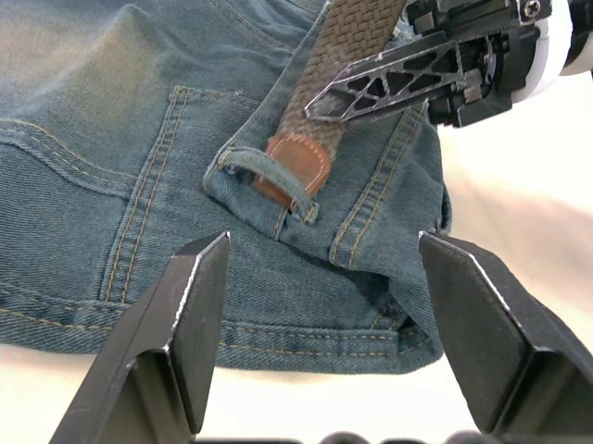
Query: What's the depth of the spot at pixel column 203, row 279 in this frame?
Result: Approximately 7.3 centimetres.
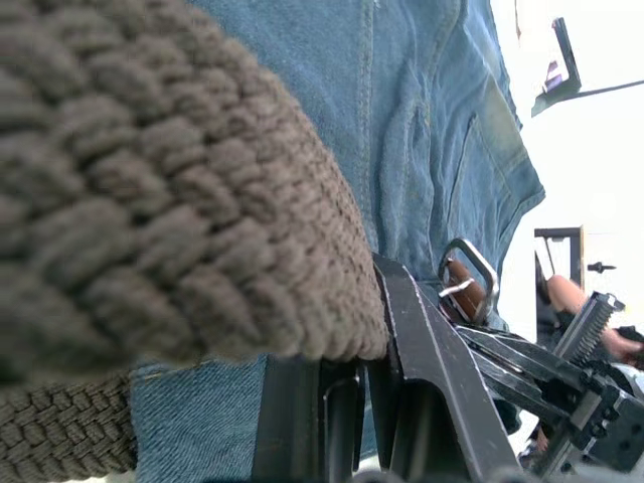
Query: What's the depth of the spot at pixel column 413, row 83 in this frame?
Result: Approximately 25.7 centimetres.
